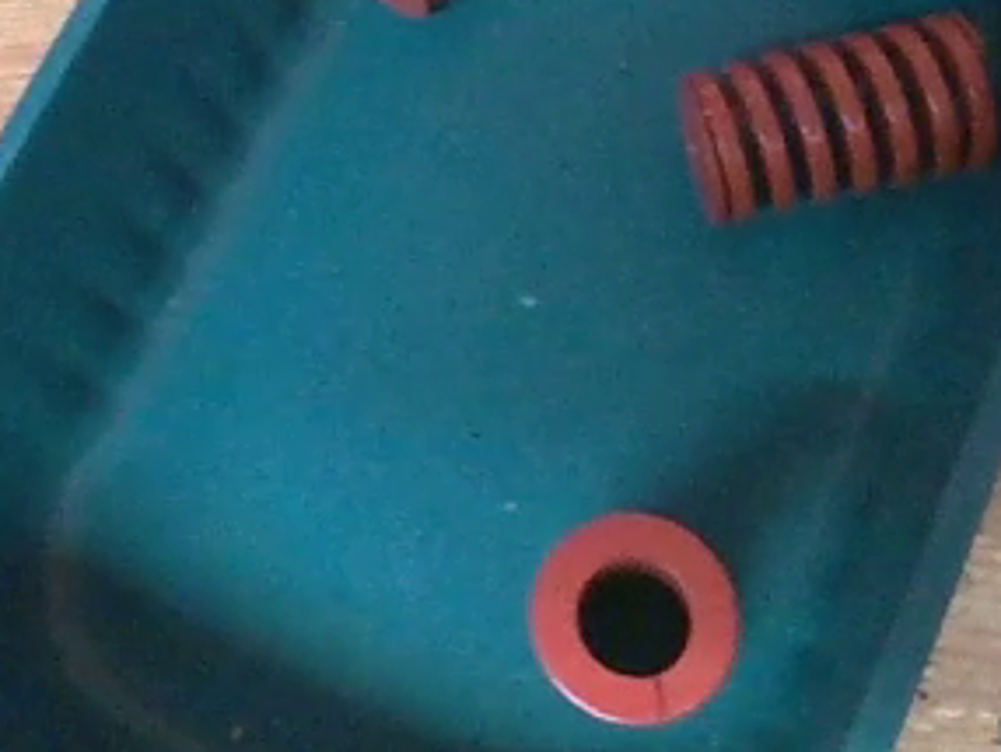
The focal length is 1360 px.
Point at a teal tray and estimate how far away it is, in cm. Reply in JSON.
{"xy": [302, 358], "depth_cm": 27.4}
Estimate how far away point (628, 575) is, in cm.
20.8
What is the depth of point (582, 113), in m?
0.280
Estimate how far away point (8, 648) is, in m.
0.250
